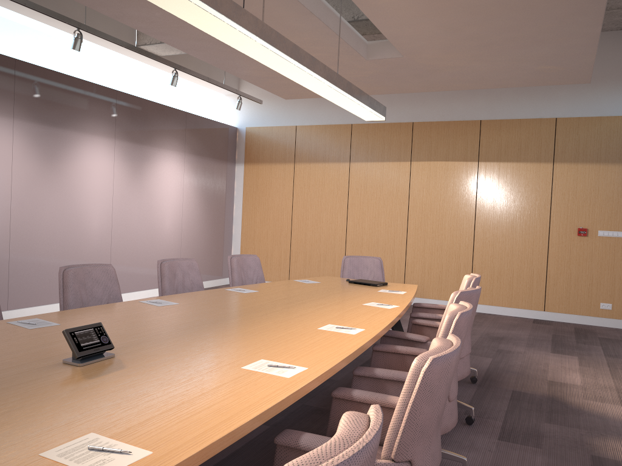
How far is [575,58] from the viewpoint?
538cm

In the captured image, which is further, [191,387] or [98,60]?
[98,60]

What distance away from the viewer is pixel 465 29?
472 cm

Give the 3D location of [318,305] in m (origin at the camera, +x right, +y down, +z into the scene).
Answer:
(0.06, 0.53, 3.91)

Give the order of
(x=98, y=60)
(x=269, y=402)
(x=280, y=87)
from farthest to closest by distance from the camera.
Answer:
(x=98, y=60)
(x=280, y=87)
(x=269, y=402)

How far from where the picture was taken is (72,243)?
23.1ft

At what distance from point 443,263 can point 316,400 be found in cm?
520

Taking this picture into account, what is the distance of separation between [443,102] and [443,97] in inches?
2.8

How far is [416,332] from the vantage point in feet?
13.8

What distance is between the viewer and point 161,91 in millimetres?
8906

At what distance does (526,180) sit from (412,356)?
5.85 metres

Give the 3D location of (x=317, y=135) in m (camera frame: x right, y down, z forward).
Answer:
(0.13, -1.76, 9.68)

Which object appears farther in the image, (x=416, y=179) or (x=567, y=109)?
(x=416, y=179)

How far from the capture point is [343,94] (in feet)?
14.5

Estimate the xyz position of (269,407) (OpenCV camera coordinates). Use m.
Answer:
(-0.14, 0.58, 1.80)

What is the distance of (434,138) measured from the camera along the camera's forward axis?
880cm

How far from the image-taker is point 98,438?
1489 millimetres

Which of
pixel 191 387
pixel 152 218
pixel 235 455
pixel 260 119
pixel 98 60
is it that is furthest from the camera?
pixel 260 119

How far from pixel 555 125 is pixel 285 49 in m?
5.98

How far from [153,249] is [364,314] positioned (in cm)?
559

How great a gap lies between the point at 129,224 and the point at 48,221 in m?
1.39

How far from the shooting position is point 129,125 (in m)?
7.84
